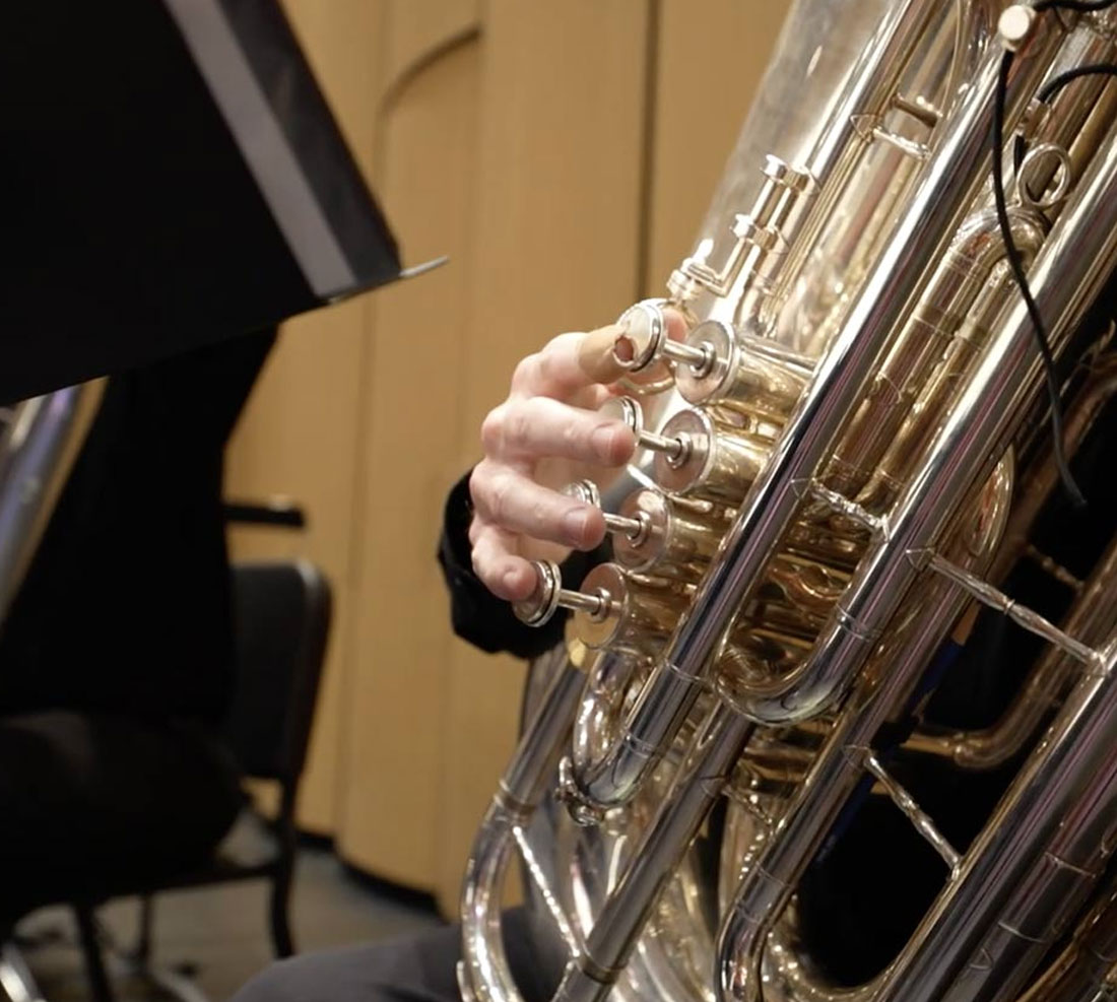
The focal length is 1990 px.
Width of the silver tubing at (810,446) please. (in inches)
Approx. 0.7 in.
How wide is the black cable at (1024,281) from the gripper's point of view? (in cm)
Approx. 0.4 cm.
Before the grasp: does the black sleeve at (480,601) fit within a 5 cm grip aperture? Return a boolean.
False
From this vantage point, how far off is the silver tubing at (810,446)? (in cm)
Approx. 83.1 cm.
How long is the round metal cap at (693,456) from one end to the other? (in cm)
Approx. 3.7 cm.
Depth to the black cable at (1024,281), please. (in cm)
Approx. 77.8 cm.
